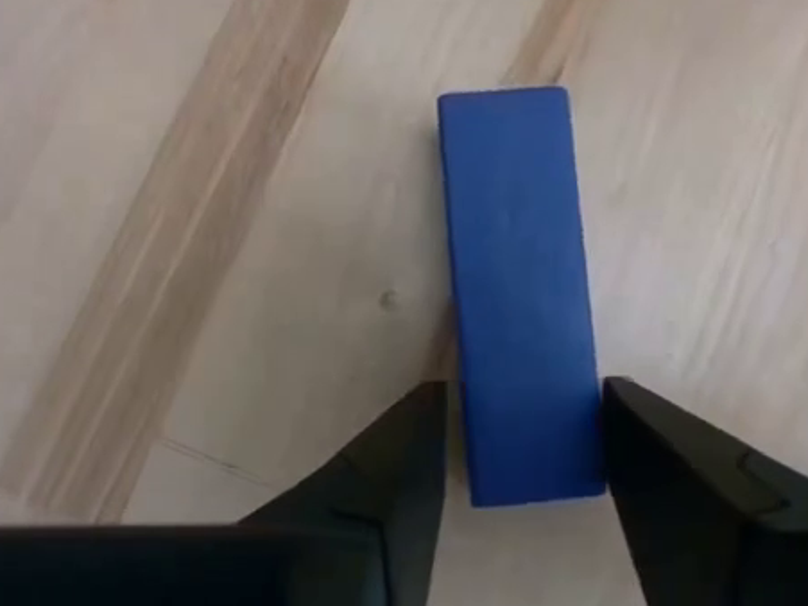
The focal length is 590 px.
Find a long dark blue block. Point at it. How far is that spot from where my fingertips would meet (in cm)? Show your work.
Where the fingertips would meet: at (521, 406), depth ≈ 10.9 cm
Long dark blue block: at (531, 395), depth ≈ 10.4 cm
Ahead = object depth - fingertip depth = 10.4 - 10.9 = -0.5 cm
Right of the fingertips ≈ 0.1 cm
Down from the fingertips ≈ -0.3 cm
Distance = √(ahead² + right² + down²) = √((-0.5)² + 0.1² + (-0.3)²) = 0.6 cm
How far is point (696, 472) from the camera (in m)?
0.070
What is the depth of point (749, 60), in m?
0.125
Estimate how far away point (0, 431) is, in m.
0.115
